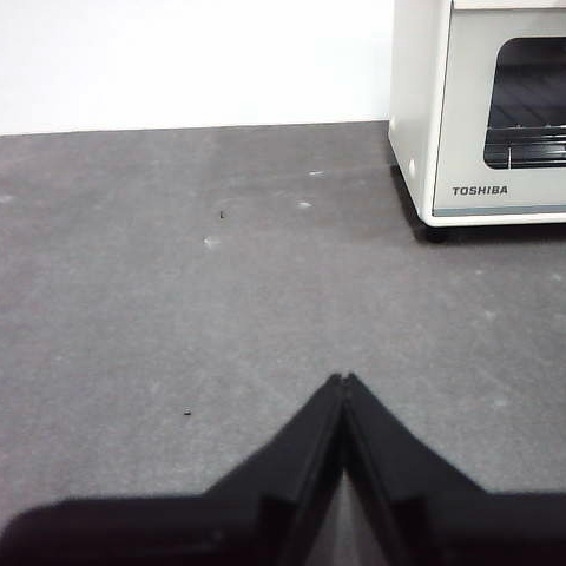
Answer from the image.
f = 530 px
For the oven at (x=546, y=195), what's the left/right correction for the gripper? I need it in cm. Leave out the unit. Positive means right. 15.0
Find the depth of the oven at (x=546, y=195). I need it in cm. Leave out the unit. 39.7
